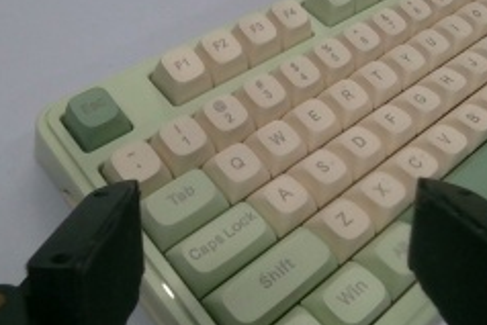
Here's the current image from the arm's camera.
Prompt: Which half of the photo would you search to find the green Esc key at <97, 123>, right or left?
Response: left

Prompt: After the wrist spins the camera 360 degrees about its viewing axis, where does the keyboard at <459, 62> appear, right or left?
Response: right

